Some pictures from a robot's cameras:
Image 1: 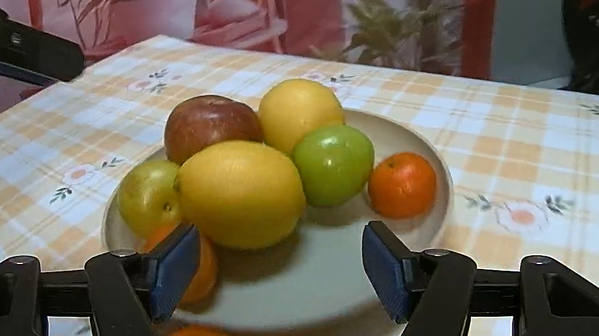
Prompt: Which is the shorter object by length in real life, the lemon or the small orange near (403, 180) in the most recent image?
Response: The small orange.

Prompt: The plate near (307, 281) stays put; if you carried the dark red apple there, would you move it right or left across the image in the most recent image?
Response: Right.

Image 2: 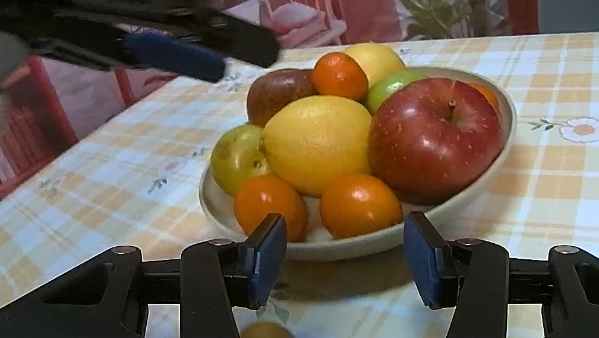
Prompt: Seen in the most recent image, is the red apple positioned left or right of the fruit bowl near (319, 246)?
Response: Right.

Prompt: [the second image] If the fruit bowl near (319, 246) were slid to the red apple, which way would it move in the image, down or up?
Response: Up.

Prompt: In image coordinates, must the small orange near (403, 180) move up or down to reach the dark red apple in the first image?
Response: Up.

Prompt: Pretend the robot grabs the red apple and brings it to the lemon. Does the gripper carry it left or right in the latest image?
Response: Left.

